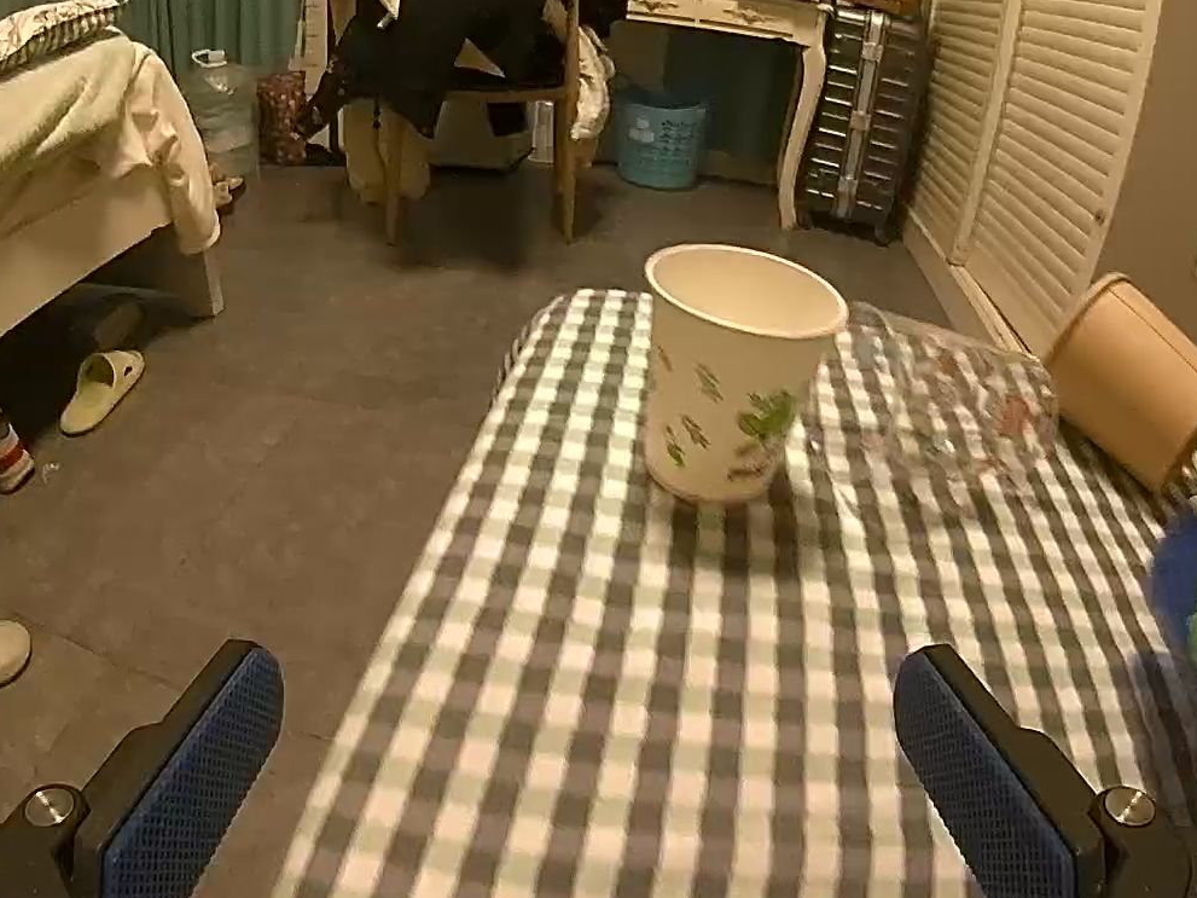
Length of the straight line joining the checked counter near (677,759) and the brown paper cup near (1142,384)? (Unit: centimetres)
Looks like 28.1cm.
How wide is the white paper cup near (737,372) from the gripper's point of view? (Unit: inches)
Maybe 2.3in.
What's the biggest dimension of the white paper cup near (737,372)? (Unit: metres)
Around 0.098m, longest side.
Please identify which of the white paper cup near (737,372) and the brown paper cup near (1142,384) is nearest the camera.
The white paper cup.
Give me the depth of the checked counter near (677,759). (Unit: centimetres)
Looks like 18.8cm.
